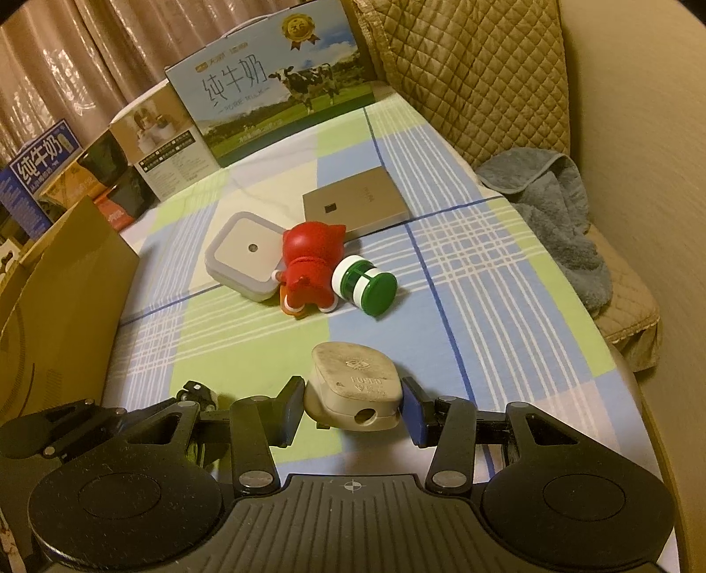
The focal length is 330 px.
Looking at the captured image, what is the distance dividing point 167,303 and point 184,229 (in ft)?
0.447

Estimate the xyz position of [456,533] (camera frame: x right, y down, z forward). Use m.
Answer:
(0.017, 0.038, 0.043)

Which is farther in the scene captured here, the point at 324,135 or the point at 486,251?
the point at 324,135

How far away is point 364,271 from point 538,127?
63.6 centimetres

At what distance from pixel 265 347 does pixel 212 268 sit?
0.074 m

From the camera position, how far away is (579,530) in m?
0.036

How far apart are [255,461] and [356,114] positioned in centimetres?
50.7

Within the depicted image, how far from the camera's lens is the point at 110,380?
0.896 ft

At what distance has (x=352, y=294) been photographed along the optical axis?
0.211m

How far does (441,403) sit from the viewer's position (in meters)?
0.099

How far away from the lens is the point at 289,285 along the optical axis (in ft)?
0.726

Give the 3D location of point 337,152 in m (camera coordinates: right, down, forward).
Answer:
(-0.019, -0.192, 0.384)

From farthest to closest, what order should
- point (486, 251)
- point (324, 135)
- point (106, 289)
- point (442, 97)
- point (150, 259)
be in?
point (442, 97) > point (324, 135) > point (150, 259) > point (106, 289) > point (486, 251)

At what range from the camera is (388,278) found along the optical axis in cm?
21.2

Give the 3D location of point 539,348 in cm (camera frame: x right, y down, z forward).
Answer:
(10.9, 2.6, 17.1)

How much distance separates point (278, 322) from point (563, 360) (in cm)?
19.9

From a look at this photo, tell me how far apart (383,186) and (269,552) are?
0.300 metres

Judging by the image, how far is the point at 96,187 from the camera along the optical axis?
0.414 m

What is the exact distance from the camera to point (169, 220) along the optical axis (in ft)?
1.431

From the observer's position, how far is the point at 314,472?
0.169m

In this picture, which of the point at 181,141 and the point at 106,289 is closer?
the point at 106,289

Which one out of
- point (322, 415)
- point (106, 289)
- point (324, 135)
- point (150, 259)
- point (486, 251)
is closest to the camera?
point (322, 415)

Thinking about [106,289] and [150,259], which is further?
[150,259]
